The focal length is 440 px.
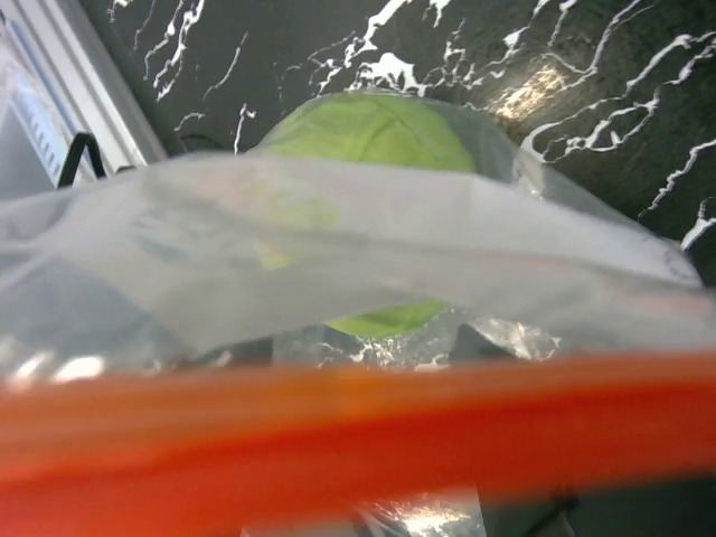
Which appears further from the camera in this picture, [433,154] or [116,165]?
[116,165]

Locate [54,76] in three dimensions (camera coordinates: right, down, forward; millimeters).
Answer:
(-260, -166, 365)

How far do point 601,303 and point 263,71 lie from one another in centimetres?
21.5

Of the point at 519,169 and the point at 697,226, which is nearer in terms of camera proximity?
the point at 697,226

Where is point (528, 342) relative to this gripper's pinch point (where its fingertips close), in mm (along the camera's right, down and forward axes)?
(78, 12, 50)

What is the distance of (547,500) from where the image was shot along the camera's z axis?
0.07m

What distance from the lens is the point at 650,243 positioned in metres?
0.17

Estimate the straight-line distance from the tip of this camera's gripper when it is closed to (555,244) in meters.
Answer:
0.09

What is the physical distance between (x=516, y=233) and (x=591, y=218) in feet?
0.11

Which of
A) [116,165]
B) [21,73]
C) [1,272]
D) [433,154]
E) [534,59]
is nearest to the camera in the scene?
[433,154]

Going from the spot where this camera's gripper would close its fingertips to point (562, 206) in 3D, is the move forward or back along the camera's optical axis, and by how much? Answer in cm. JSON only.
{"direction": "forward", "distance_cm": 3.3}

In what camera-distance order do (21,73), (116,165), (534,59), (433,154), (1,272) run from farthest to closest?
(21,73), (116,165), (1,272), (534,59), (433,154)

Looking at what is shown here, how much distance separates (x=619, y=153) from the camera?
0.561ft

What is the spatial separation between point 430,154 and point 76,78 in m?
0.34

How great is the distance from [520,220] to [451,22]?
0.10 meters

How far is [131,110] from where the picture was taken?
0.33 meters

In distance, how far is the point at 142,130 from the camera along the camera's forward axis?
0.32 meters

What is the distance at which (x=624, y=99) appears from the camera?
16.6 cm

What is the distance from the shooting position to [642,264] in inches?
6.74

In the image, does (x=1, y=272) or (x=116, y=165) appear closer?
(x=1, y=272)

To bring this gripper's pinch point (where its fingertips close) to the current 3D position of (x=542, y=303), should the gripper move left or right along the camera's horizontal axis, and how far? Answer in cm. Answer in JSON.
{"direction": "right", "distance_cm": 7.7}

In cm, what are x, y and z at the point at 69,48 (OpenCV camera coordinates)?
(-23.4, -18.0, 34.6)

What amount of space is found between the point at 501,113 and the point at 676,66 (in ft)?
0.21

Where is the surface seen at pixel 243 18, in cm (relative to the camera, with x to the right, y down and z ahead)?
(-6.9, -14.7, 25.0)

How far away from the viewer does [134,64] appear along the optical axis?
0.31 metres

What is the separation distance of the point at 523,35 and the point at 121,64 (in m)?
0.29

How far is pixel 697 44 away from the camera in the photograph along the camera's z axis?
152 mm
